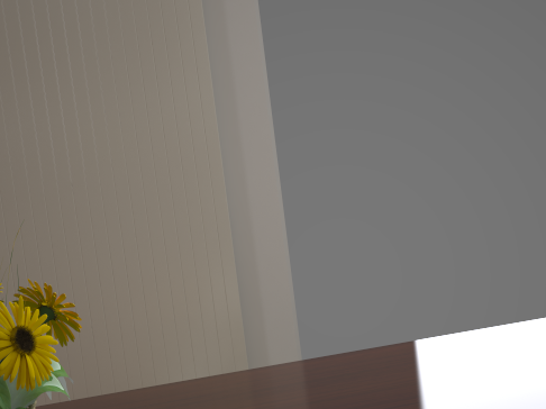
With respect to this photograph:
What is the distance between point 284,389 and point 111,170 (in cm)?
256

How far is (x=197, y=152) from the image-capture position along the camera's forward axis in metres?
3.79

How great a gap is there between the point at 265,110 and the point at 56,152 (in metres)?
0.80

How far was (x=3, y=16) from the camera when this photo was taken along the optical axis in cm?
364

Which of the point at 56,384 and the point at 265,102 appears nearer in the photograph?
the point at 56,384

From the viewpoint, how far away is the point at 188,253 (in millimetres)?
3822

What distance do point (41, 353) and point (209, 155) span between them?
2.85 meters

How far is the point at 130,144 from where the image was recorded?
3749 mm

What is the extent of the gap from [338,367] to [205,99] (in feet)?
8.28

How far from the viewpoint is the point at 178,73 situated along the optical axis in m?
3.74

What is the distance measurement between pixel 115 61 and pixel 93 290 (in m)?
0.86

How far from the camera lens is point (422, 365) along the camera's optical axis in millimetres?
1304

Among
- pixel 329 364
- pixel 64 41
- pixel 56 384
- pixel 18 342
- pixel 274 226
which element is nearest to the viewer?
pixel 18 342

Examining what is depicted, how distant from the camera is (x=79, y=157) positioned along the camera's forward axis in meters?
3.73

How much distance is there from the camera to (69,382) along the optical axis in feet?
12.5

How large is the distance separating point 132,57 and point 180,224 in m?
0.65

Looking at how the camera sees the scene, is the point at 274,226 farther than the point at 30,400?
Yes

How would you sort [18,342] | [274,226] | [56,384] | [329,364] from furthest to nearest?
[274,226] > [329,364] > [56,384] > [18,342]

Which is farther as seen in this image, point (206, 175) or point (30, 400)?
point (206, 175)

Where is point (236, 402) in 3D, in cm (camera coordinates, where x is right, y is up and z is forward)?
(-4, -25, 126)

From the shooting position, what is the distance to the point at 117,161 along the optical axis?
12.3ft

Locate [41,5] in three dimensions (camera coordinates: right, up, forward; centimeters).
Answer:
(-84, 73, 365)

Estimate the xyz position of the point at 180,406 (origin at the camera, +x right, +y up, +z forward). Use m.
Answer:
(-0.12, -0.25, 1.28)
